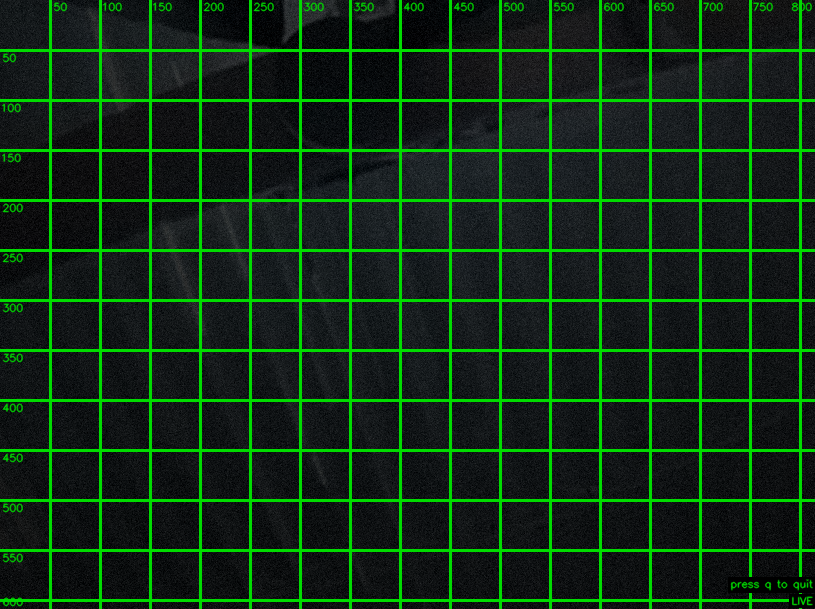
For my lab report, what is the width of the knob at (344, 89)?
29mm

